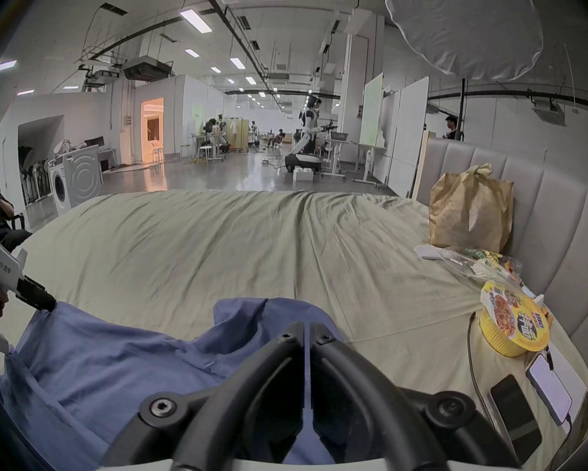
### the point at (137, 186) or the point at (153, 165) nearer to camera
Use a full sentence.
For the point at (137, 186) versus the point at (153, 165), closer to the camera is the point at (137, 186).

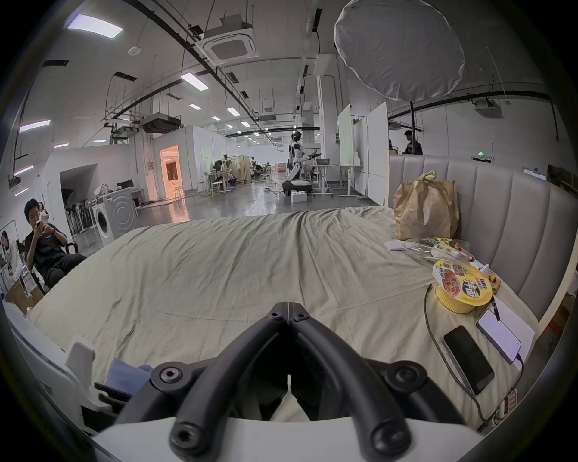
### the point at (170, 271) or the point at (258, 195) nearer to camera
Use a full sentence.
For the point at (170, 271) versus the point at (258, 195), closer to the camera is the point at (170, 271).

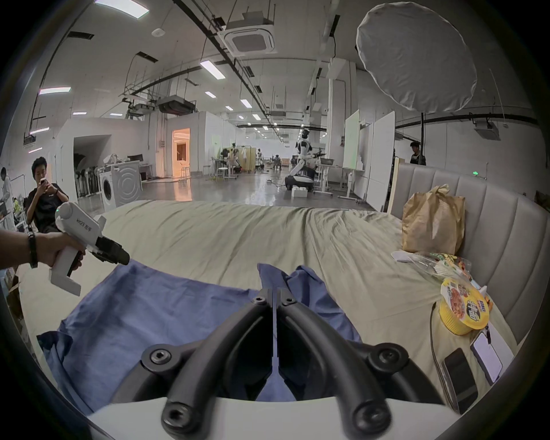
### the point at (164, 225) or the point at (200, 149) nearer to camera
Use a full sentence.
For the point at (164, 225) versus the point at (200, 149), closer to the camera is the point at (164, 225).

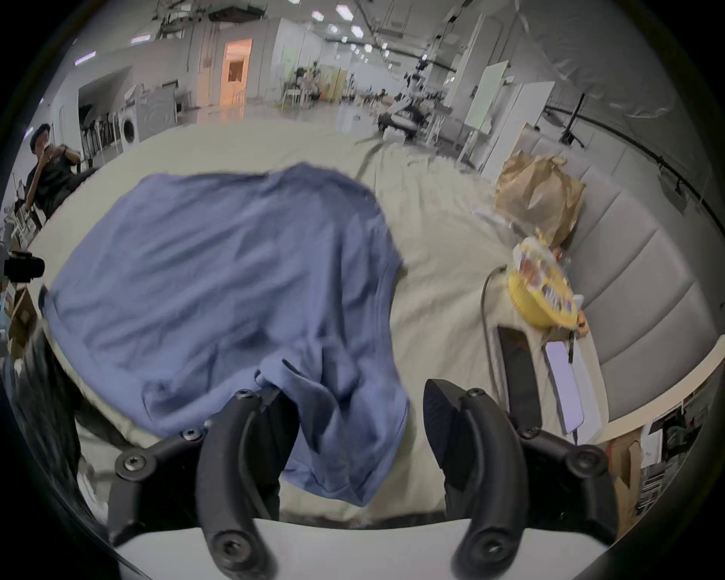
### the point at (543, 240) or the point at (536, 337) nearer to camera
Use a full sentence.
For the point at (543, 240) versus the point at (536, 337), closer to the camera is the point at (536, 337).

